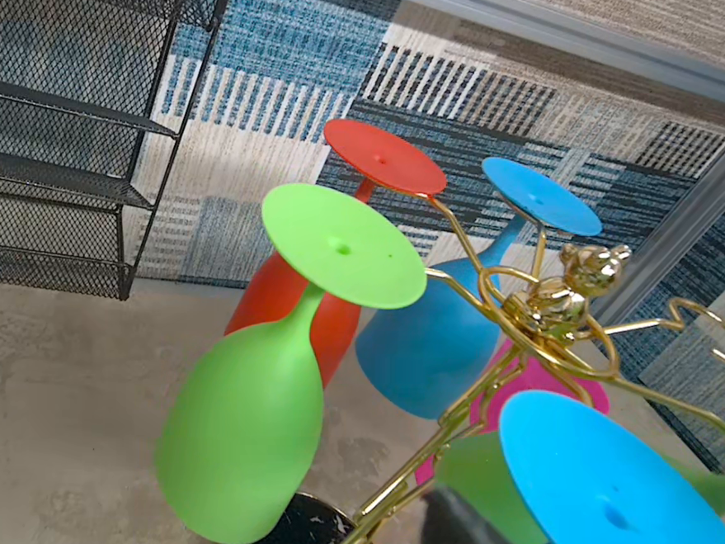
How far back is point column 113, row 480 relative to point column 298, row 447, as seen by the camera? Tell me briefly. 14.2 centimeters farther.
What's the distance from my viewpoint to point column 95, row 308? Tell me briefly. Its depth is about 54.8 centimeters.
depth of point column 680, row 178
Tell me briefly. About 93.4 centimeters from the camera.
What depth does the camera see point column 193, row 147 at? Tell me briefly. 57.2 centimeters or so.
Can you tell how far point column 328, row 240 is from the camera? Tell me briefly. 25.0 centimeters or so.
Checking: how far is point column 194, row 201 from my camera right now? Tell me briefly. Somewhere near 61.3 centimeters.
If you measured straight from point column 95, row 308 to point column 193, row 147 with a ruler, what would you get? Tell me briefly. Roughly 19.6 centimeters in a straight line.
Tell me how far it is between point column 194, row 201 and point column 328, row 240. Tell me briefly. It comes to 40.8 centimeters.
